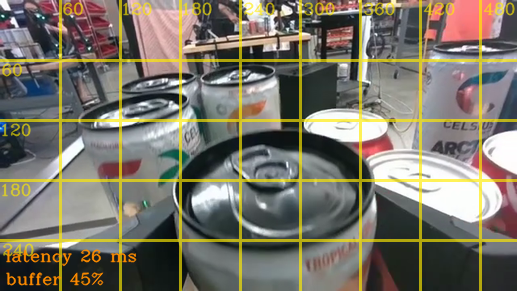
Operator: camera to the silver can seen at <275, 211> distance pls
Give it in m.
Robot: 0.068 m.
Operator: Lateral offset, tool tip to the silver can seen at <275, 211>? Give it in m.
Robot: 0.006 m to the left.
